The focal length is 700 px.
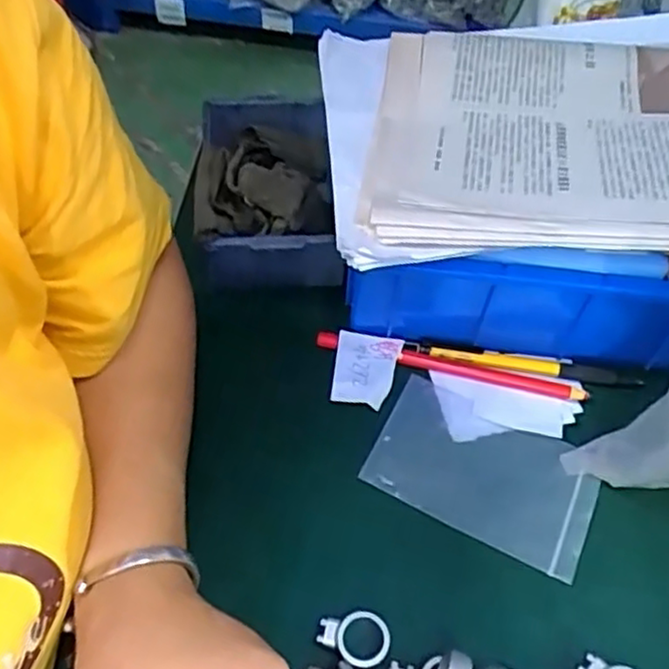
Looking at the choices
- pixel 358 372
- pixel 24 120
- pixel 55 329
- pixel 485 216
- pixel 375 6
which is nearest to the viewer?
pixel 24 120

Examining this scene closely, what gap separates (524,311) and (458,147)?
4.38 inches

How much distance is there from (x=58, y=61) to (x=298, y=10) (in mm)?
2355

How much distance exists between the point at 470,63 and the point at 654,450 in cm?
28.3

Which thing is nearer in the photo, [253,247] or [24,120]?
[24,120]

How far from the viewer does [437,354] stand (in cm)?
44.4

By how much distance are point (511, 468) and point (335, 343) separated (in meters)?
0.132

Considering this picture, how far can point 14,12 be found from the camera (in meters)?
0.204

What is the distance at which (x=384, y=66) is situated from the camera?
505 mm

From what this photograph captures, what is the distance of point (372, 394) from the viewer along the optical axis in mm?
420

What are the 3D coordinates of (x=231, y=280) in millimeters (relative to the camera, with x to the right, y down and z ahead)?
(-68, -36, 465)

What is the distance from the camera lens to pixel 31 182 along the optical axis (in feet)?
0.754

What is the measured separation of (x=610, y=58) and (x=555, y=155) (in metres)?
0.113

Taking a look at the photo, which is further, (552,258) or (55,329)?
(552,258)

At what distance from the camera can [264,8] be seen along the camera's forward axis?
2370 mm

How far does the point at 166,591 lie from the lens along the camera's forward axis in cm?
25.6

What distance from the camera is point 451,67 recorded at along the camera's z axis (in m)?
0.487

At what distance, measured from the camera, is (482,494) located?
0.393m

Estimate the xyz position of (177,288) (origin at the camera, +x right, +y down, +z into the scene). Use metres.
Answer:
(-0.082, -0.024, 0.364)

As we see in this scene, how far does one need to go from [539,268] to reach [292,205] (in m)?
0.158

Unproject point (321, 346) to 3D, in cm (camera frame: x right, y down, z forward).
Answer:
(-0.8, 0.8, 45.0)

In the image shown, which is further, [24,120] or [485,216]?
[485,216]

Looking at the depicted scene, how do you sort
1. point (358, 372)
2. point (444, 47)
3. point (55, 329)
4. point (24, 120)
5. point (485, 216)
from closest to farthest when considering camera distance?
point (24, 120) < point (55, 329) < point (485, 216) < point (358, 372) < point (444, 47)
